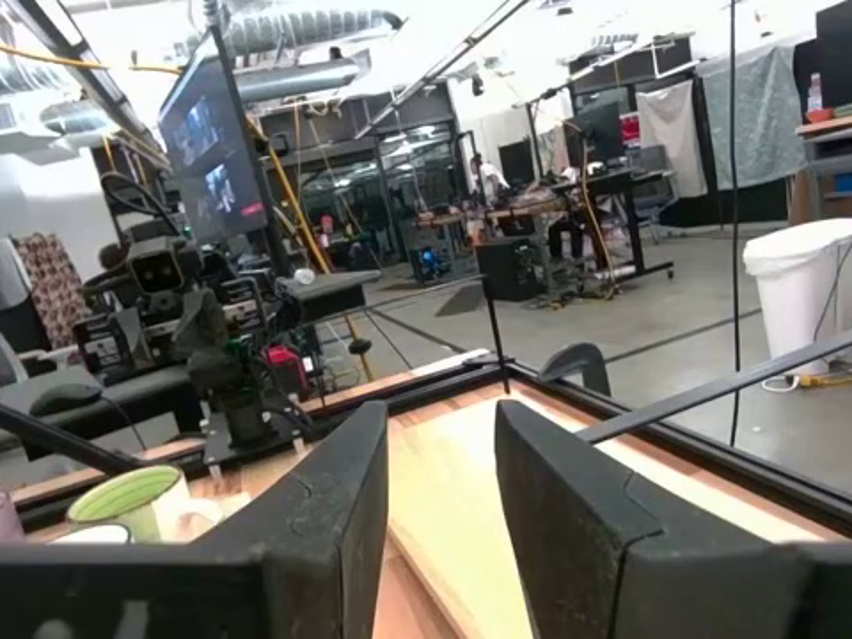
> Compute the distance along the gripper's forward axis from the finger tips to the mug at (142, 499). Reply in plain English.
Looking down the gripper's axis, the fingertips are behind the mug at (142, 499) by 11.0 in.
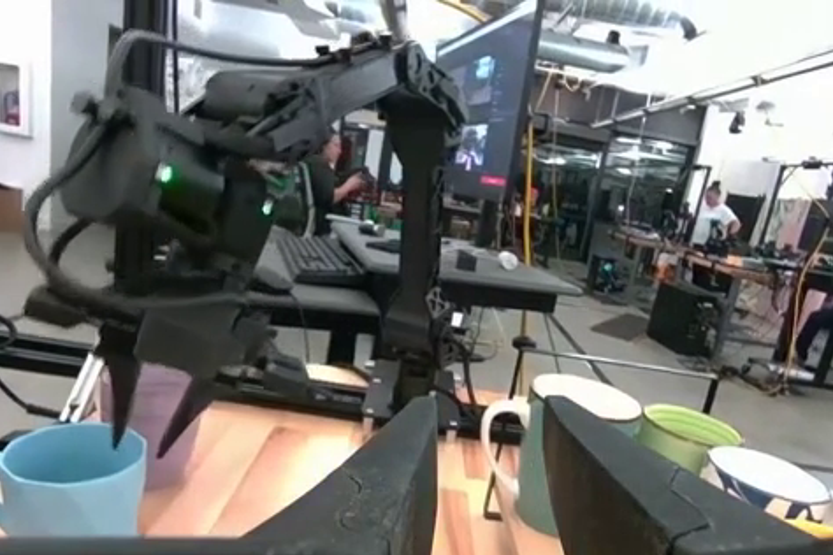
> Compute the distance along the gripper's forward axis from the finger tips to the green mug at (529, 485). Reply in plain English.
Looking down the gripper's axis, the fingertips are behind the green mug at (529, 485) by 12.9 in.
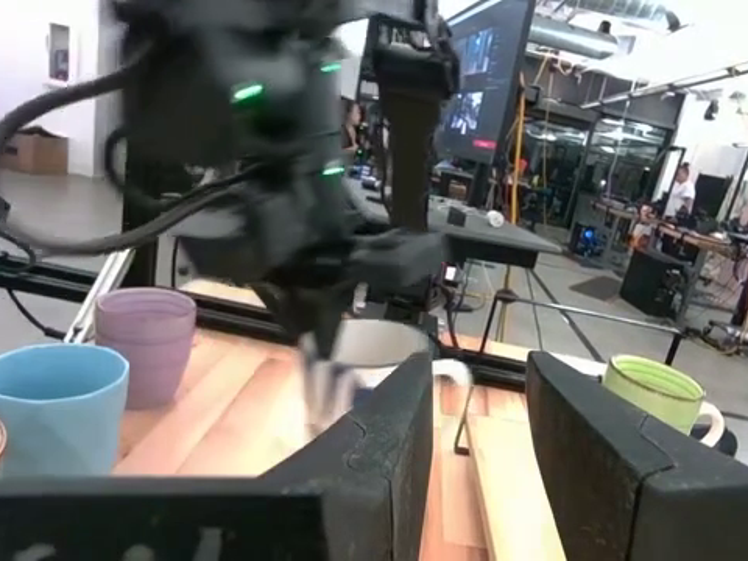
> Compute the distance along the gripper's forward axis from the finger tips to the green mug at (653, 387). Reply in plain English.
Looking down the gripper's axis, the fingertips are behind the green mug at (653, 387) by 11.1 in.
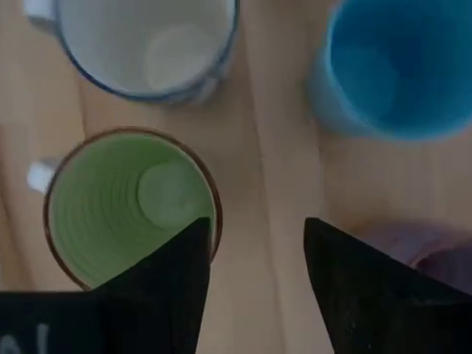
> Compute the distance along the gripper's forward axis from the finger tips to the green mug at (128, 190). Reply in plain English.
Looking down the gripper's axis, the fingertips are behind the green mug at (128, 190) by 4.7 in.
